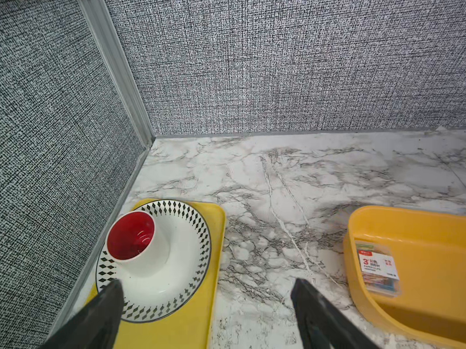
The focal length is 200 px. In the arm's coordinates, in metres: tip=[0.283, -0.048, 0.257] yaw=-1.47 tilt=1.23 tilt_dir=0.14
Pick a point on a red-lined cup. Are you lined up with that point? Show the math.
Red-lined cup: pixel (130, 238)
Spot straight below the gripper: (225, 344)
Error right in the image: about -0.152 m
Error up in the image: about 0.133 m
Image right, in the arm's axes = (cos(yaw), sin(yaw)) = (cos(-1.47), sin(-1.47)) = (0.101, -0.995)
Image up, in the arm's axes = (-sin(yaw), cos(yaw)) = (0.995, 0.101)
Move = error right * image right + error up * image up = -0.152 * (0.101, -0.995) + 0.133 * (0.995, 0.101) = (0.117, 0.165) m
Goal = tip + move = (0.283, -0.048) + (0.117, 0.165) = (0.400, 0.117) m
Length of the move = sqrt(0.117^2 + 0.165^2) = 0.202 m
Lined up (within 0.02 m)? 0.202 >= 0.02, so no
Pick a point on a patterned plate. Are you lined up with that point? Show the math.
Patterned plate: pixel (178, 272)
Spot straight below the gripper: (225, 344)
Error right in the image: about -0.072 m
Error up in the image: about 0.092 m
Image right, in the arm's axes = (cos(yaw), sin(yaw)) = (cos(-1.47), sin(-1.47)) = (0.101, -0.995)
Image up, in the arm's axes = (-sin(yaw), cos(yaw)) = (0.995, 0.101)
Move = error right * image right + error up * image up = -0.072 * (0.101, -0.995) + 0.092 * (0.995, 0.101) = (0.084, 0.081) m
Goal = tip + move = (0.283, -0.048) + (0.084, 0.081) = (0.367, 0.033) m
Length of the move = sqrt(0.084^2 + 0.081^2) = 0.117 m
Lined up (within 0.02 m)? 0.117 >= 0.02, so no
